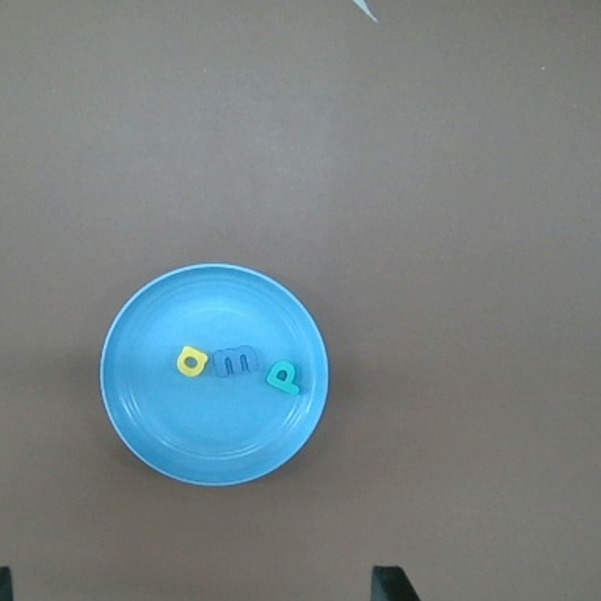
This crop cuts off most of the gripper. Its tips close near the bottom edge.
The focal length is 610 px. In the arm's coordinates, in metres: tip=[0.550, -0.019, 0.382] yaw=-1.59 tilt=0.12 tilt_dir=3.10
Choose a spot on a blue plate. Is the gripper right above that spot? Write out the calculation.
Blue plate: at (218, 426)
Going straight down, the gripper lands at: (221, 332)
Offset right in the image ≈ -0.005 m
Offset up in the image ≈ -0.085 m
Image right, in the arm's axes = (cos(yaw), sin(yaw)) = (cos(-1.59), sin(-1.59)) = (-0.019, -1.000)
Image up, in the arm's axes = (-sin(yaw), cos(yaw)) = (1.000, -0.019)
Move = offset right × image right + offset up × image up = -0.005 × (-0.019, -1.000) + (-0.085) × (1.000, -0.019) = (-0.085, 0.007) m
Goal = tip + move = (0.550, -0.019) + (-0.085, 0.007) = (0.465, -0.012) m
Length of the move = √((-0.085)² + 0.007²) = 0.085 m
Lined up (within 0.02 m)? 0.085 ≥ 0.02, so no
